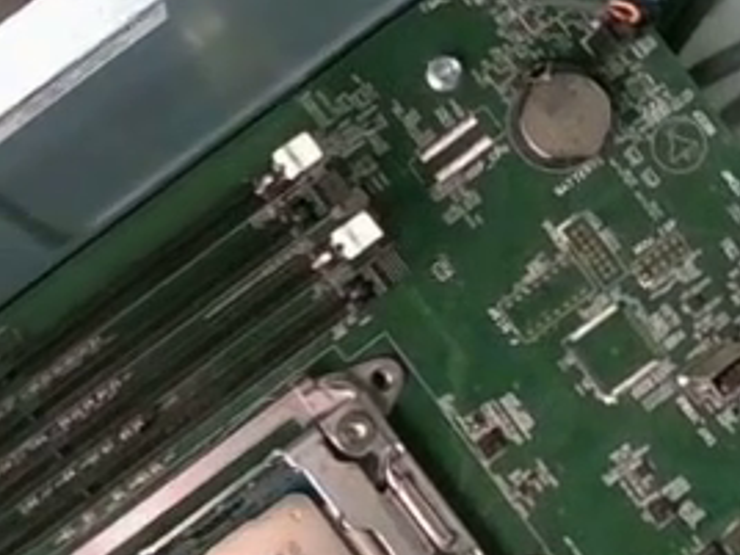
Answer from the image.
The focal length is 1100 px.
dist the spot at 730,346 to the spot at 236,412? Report lengths in mm. Digits only.
Answer: 109
From this vantage point, how far off is the spot at 75,531? Report lengths in mm. Digits only.
Answer: 234
Tell me the distance from the viewpoint to the spot at 730,346. Report lengths in mm. Digits only.
Answer: 254
